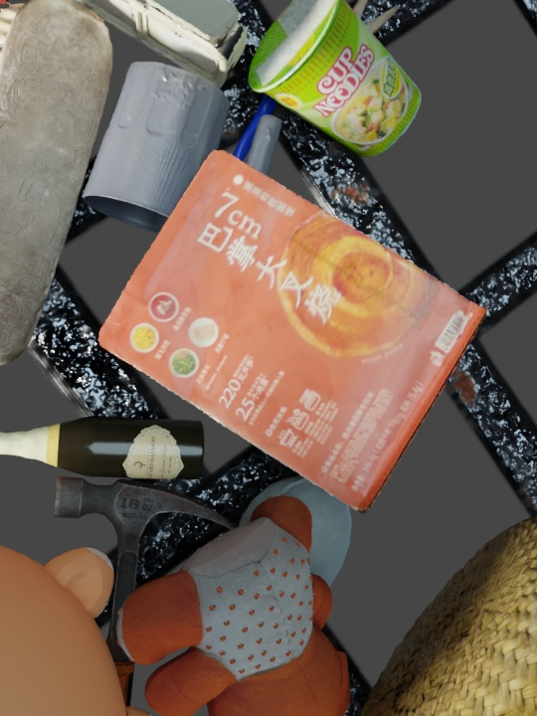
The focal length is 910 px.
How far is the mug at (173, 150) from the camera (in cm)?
67.1
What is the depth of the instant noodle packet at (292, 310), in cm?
63.2
